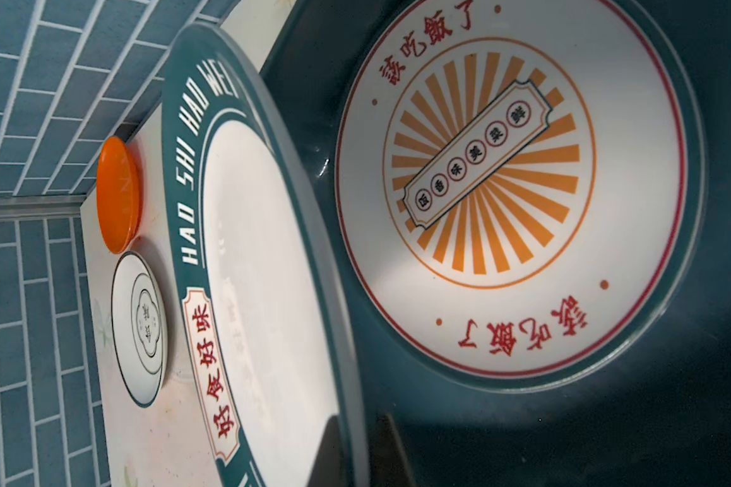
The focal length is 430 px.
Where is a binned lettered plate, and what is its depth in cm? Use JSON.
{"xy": [522, 150], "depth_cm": 18.9}
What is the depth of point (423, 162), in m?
0.227
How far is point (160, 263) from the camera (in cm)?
52.5
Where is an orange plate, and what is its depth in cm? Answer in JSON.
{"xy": [118, 179], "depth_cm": 60.1}
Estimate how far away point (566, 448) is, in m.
0.190
